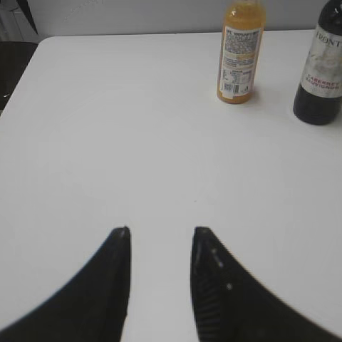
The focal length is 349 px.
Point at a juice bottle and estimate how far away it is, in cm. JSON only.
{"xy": [241, 52], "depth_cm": 40.6}
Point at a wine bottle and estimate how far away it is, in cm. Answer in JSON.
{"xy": [333, 60], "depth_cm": 36.9}
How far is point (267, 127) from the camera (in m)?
0.43
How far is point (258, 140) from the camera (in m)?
0.42
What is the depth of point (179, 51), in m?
0.56
